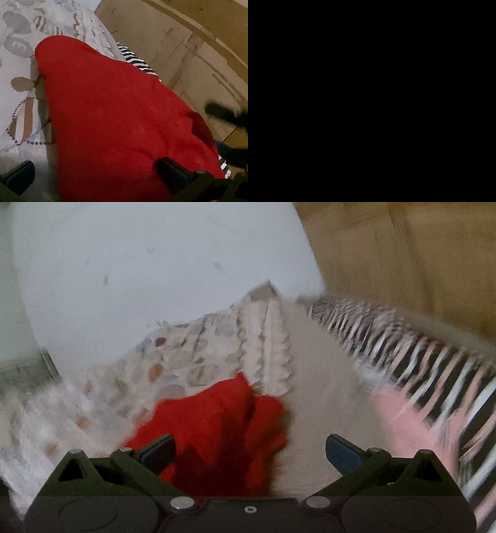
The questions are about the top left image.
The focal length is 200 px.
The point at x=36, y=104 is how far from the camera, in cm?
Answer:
Roughly 21.6 cm.
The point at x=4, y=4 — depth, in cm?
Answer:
Maybe 31.9 cm.
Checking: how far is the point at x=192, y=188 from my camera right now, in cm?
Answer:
Around 8.3 cm.
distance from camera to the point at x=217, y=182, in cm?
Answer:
Approximately 9.0 cm.
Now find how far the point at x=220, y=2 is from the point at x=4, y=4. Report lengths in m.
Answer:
Best guess: 0.904 m.
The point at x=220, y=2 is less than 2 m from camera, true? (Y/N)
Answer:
Y
